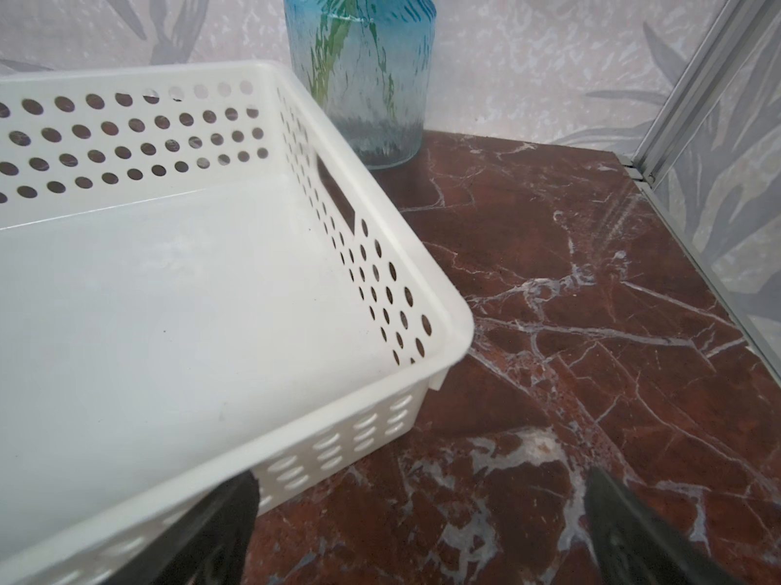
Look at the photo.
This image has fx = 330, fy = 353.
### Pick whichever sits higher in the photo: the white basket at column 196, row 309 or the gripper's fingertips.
the white basket at column 196, row 309

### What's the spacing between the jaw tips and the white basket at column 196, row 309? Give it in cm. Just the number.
17.5

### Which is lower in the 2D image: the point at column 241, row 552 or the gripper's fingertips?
the point at column 241, row 552

